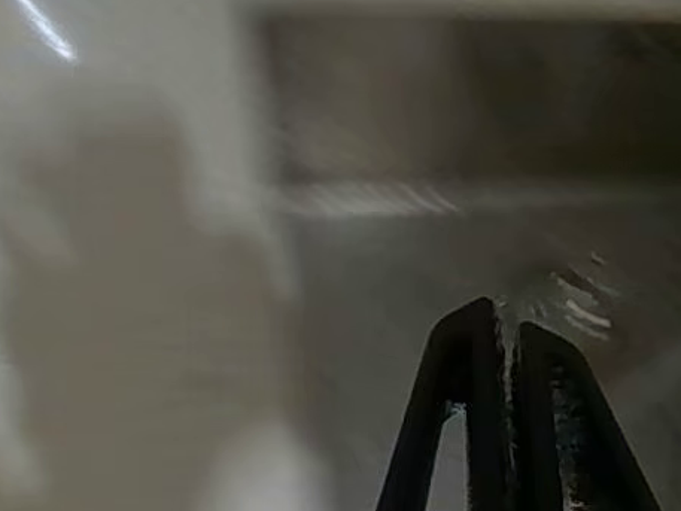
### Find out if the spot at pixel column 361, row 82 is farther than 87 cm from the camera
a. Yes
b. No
b

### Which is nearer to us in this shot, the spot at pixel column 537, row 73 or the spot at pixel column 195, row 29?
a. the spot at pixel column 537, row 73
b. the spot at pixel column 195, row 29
b

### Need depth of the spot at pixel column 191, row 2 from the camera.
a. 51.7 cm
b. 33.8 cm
a

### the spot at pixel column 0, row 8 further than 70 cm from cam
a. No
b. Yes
a

